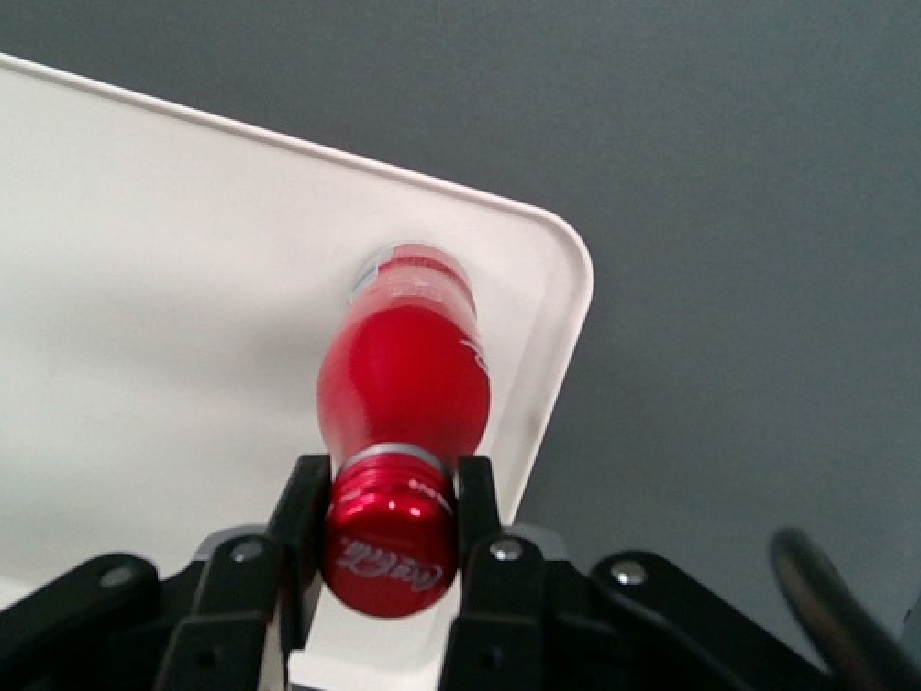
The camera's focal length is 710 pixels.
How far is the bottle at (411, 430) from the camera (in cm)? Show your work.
True size ≈ 4.1 cm
Opposite edges: (321, 430), (481, 430)
Apparent size = 481 - 321 = 160 px
Depth = focal length × true size / apparent size = 710 × 4.1 / 160 = 18.2 cm
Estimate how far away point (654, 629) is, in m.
0.090
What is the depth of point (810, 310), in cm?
31.9
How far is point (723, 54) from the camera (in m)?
0.296
